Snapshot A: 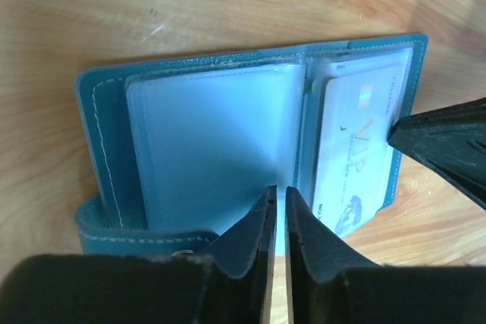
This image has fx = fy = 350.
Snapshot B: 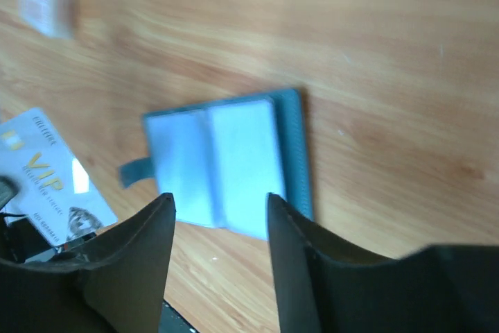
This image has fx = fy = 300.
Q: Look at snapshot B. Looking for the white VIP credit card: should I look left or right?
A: left
